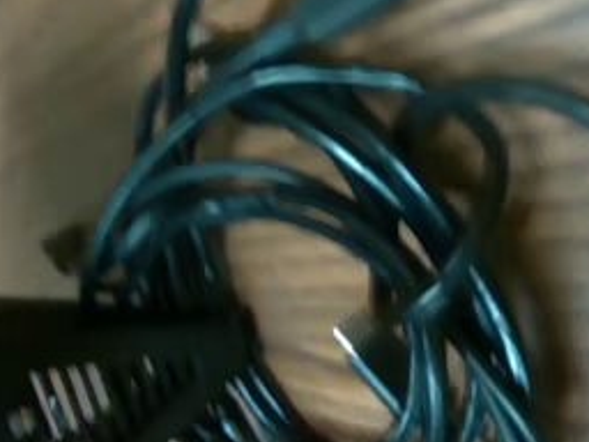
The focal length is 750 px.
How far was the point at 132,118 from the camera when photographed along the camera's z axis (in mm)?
216

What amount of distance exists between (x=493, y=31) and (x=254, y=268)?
0.093 meters

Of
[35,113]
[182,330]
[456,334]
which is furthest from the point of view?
[35,113]

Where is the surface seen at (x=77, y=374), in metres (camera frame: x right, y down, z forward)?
(-0.053, 0.038, 0.182)

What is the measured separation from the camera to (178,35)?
161mm

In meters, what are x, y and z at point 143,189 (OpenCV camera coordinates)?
(-0.036, -0.007, 0.179)

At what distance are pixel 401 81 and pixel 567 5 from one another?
0.106 ft

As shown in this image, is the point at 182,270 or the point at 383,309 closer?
the point at 383,309

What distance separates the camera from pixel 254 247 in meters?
0.199

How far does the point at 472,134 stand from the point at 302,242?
0.058m

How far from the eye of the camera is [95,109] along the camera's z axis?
0.741ft

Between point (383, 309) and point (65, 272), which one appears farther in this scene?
point (65, 272)

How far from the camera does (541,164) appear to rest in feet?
0.455

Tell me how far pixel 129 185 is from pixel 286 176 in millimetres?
43

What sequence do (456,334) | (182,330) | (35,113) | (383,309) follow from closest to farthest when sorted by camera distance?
1. (456,334)
2. (383,309)
3. (182,330)
4. (35,113)

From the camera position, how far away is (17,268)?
0.298 meters

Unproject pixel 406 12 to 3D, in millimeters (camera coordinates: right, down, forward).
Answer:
(22, -41, 147)

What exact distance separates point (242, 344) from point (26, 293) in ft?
0.438

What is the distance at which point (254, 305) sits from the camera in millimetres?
206

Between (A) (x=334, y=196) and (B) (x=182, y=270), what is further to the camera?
(B) (x=182, y=270)

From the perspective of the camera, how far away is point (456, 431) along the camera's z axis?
0.153 m

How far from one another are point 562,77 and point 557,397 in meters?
0.065

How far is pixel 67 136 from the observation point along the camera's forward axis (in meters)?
0.242
